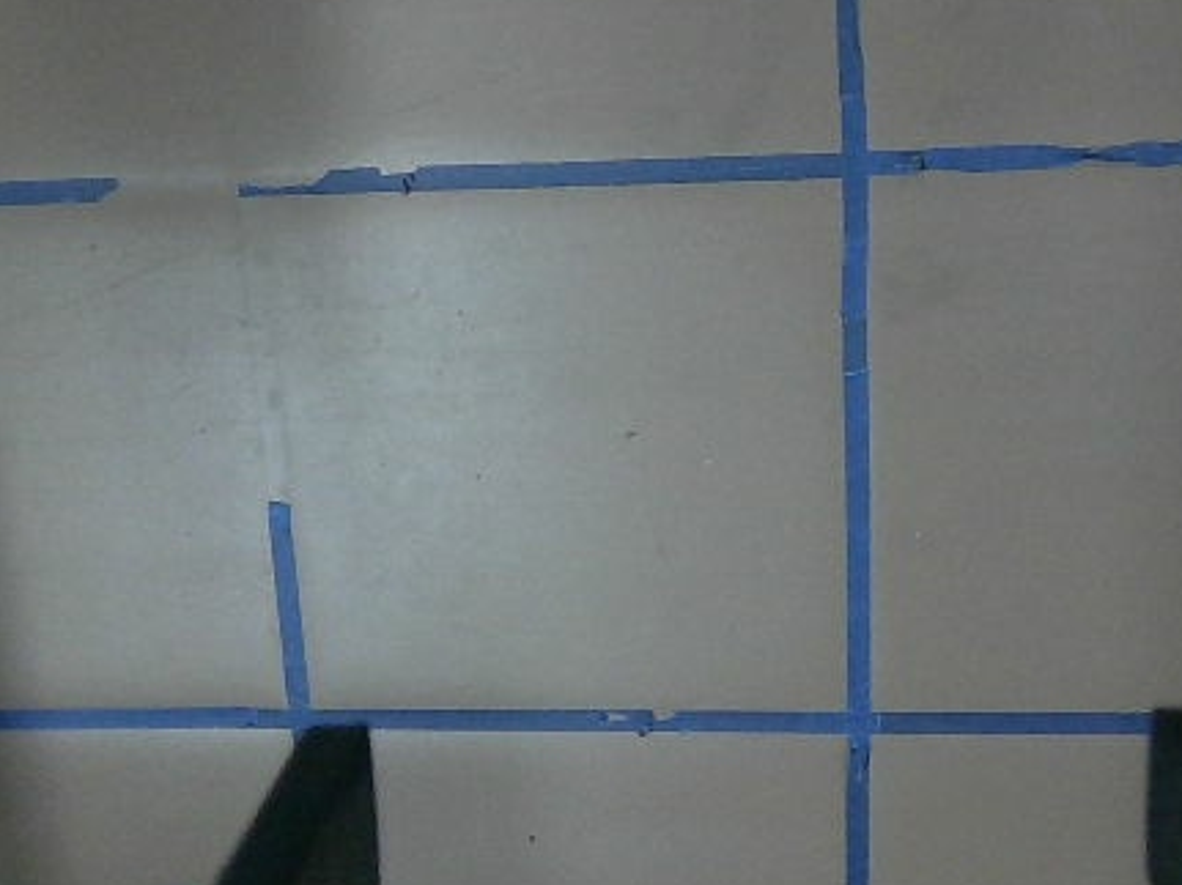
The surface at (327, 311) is 0mm above the table.
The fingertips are 361mm off the table.
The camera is 507mm above the table.
